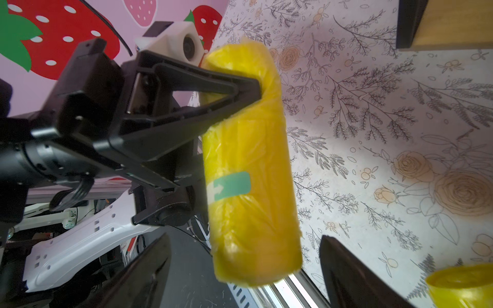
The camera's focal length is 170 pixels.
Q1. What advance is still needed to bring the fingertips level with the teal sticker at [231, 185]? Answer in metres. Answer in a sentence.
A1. Moving straight along its axis, the tool tip reaches the level of the teal sticker at [231, 185] after 0.02 m.

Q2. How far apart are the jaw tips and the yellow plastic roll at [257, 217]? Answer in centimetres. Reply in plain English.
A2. Straight-line range from the fingertips to the yellow plastic roll at [257, 217]: 2 cm.

